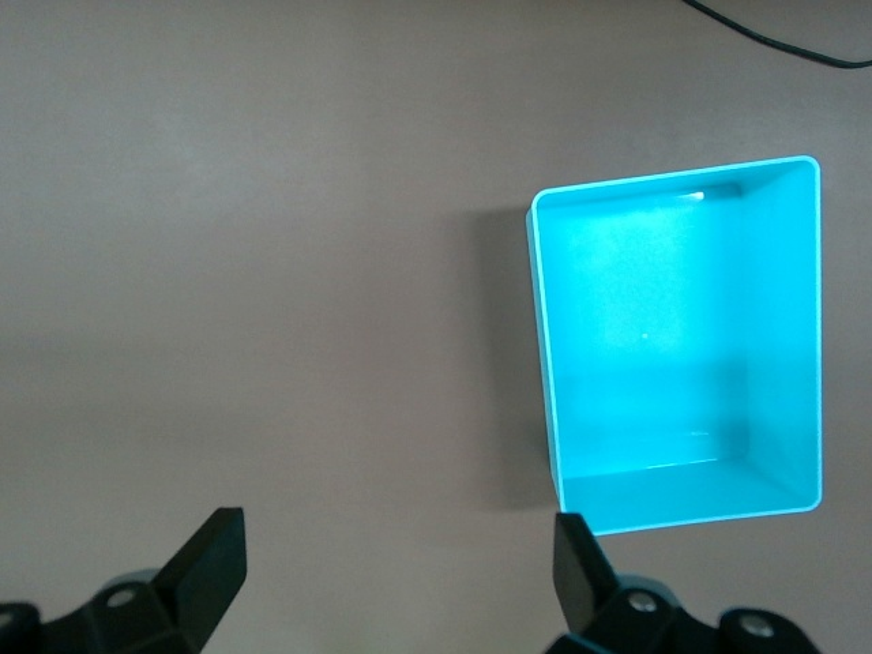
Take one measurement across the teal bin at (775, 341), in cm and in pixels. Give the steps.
Real size ≈ 25.4 cm
Edge pixels: (541, 362), (820, 333)
Size in the image = √((820 − 541)² + (362 − 333)²) = 281 px
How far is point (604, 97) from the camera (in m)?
0.523
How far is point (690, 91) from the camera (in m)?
0.521
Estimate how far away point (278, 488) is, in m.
0.595
